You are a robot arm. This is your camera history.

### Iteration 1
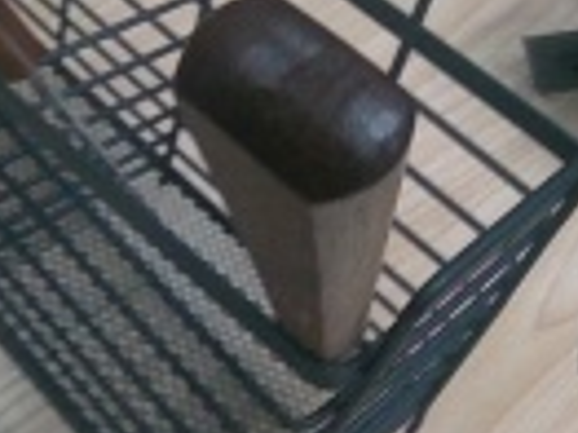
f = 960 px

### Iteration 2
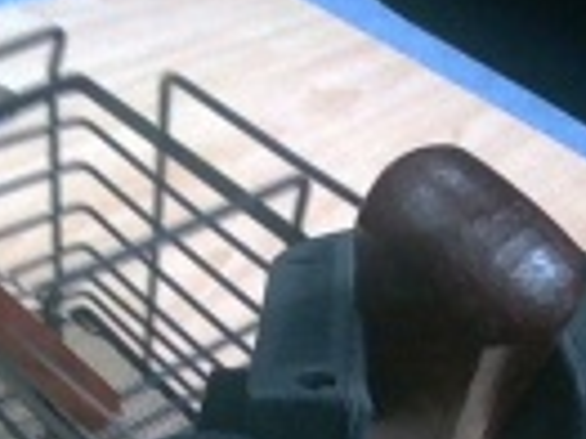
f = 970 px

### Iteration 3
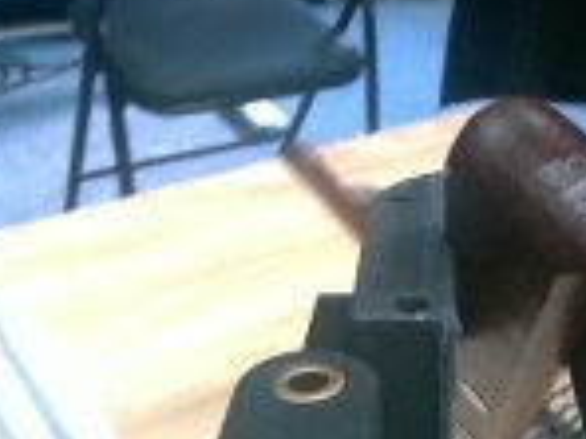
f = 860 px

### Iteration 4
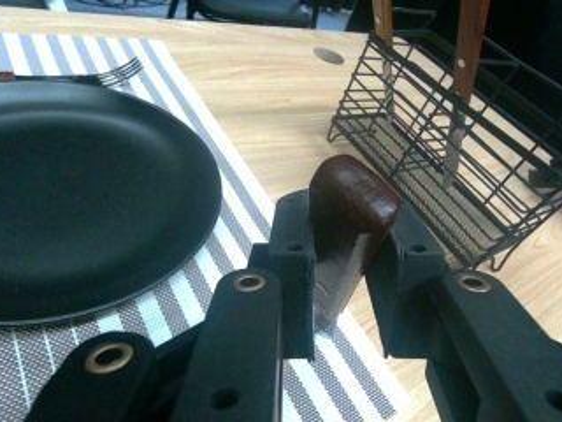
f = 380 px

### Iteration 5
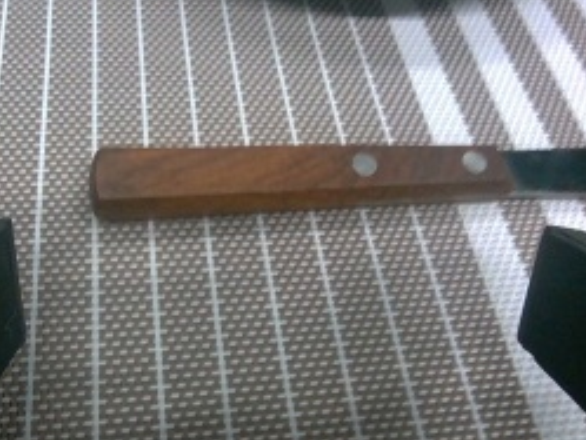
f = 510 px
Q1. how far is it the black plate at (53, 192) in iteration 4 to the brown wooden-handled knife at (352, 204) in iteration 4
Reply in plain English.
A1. The black plate at (53, 192) in iteration 4 and the brown wooden-handled knife at (352, 204) in iteration 4 are 250 millimetres apart.

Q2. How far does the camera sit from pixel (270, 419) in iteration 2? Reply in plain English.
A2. Pixel (270, 419) in iteration 2 lies at roughly 76 millimetres from the camera.

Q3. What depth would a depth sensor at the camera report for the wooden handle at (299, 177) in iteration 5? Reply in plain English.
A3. From where the picture was taken, the wooden handle at (299, 177) in iteration 5 is about 117 millimetres away.

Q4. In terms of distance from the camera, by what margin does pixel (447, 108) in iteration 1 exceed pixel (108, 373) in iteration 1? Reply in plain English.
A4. The distance from the camera to pixel (447, 108) in iteration 1 exceeds that to pixel (108, 373) in iteration 1 by 113 millimetres.

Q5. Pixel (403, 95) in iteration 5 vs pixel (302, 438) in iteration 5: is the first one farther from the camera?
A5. yep

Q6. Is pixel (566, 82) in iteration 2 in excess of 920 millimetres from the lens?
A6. yep

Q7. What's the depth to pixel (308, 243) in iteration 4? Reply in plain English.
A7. Pixel (308, 243) in iteration 4 sits 81 millimetres from the camera.

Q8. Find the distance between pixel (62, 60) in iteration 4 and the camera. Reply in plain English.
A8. The camera sees pixel (62, 60) in iteration 4 at a depth of 380 millimetres.

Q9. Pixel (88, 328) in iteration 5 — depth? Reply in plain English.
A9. Measured from the camera, pixel (88, 328) in iteration 5 is 103 millimetres away.

